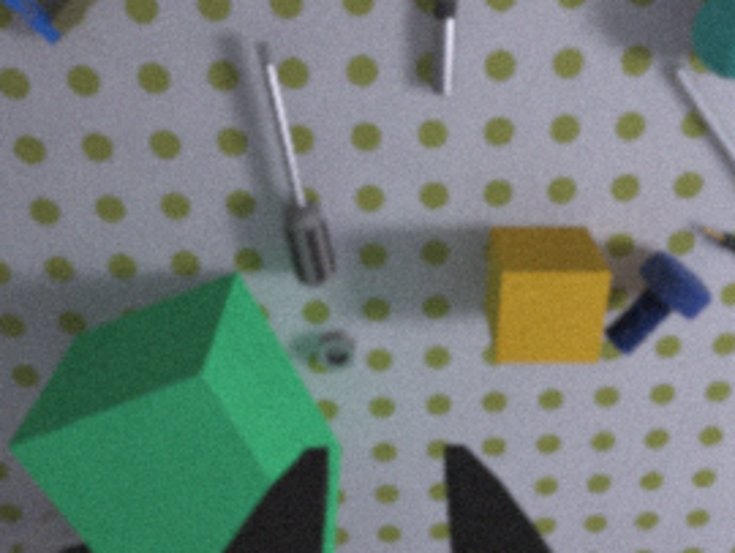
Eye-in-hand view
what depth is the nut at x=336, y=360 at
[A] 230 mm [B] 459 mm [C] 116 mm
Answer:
B
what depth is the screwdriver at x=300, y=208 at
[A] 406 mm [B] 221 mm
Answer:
A
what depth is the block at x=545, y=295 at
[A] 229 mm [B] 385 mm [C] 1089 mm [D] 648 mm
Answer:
B
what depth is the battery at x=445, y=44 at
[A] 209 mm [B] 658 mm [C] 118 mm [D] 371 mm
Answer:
D
